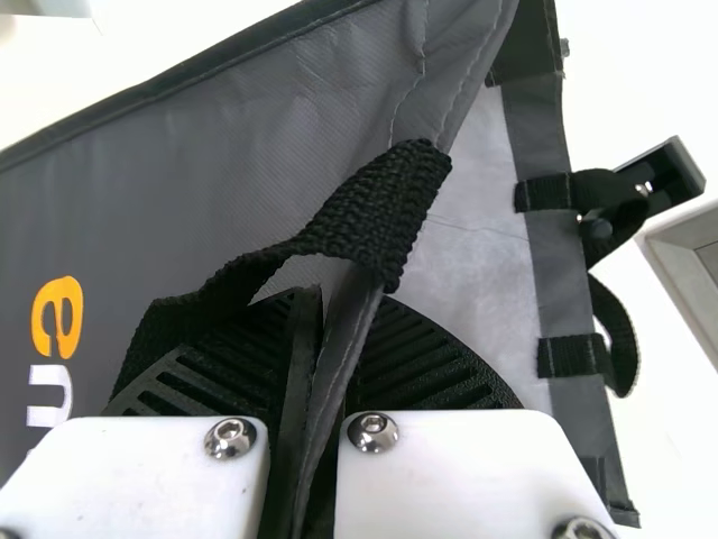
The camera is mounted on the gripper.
Quick check: how far is the surface at (638, 417) from the surface at (652, 44), in centimeters? Leave out the unit.
Answer: 32
What distance is the surface at (684, 241) from the camera at, in centimeters? Leave out the unit.
Answer: 42
The surface at (587, 93): less than 30 cm from camera? Answer yes or no.
Answer: no
How far is the surface at (687, 408) from the surface at (684, 241), in centimeters? Leave out the unit.
Answer: 20
Is the gap between the camera and the surface at (686, 188) smaller than 60 cm? Answer yes or no.
Answer: yes
